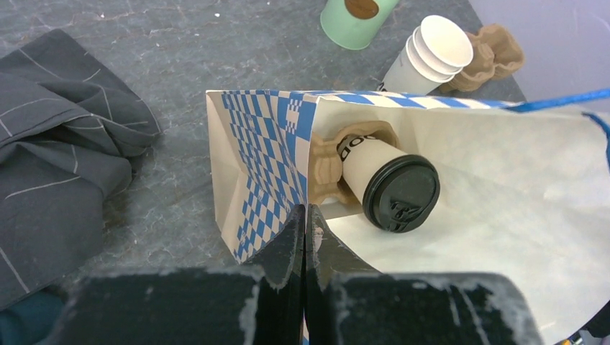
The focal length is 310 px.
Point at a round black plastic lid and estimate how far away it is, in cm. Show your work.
Location: (403, 188)
Edge pixels: (377, 226), (427, 160)
Apparent size = sqrt((427 - 377)**2 + (226 - 160)**2) = 83 px
Actual size ~ 8.3 cm
Depth = focal length * actual size / apparent size = 310 * 8.3 / 83 = 31.0 cm
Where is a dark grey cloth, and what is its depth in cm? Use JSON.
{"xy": [79, 125], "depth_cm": 26.5}
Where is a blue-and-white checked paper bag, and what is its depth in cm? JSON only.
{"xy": [517, 223], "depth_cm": 29.2}
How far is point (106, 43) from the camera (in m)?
0.412
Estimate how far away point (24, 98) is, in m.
0.264
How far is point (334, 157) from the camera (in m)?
0.364
